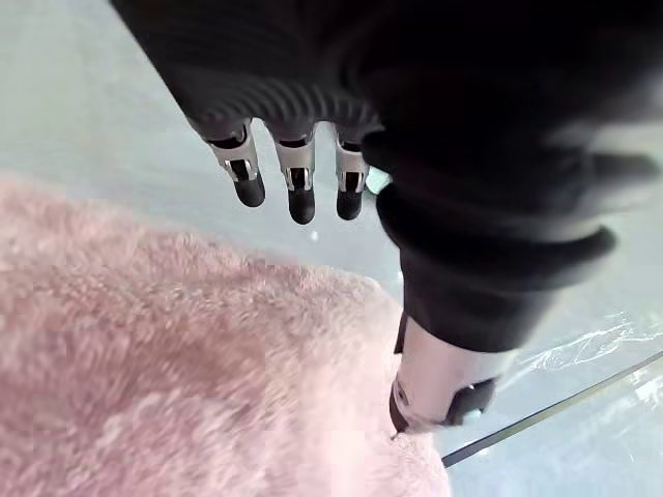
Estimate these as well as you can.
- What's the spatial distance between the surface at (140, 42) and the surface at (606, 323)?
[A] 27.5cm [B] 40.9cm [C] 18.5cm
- [B] 40.9cm
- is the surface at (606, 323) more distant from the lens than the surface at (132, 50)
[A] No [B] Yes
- [B] Yes
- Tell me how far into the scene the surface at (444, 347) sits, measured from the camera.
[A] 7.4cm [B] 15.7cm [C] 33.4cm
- [A] 7.4cm
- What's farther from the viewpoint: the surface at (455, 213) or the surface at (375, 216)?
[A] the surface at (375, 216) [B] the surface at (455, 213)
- [A] the surface at (375, 216)
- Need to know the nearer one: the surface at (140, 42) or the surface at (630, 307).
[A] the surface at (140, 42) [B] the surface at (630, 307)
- [A] the surface at (140, 42)
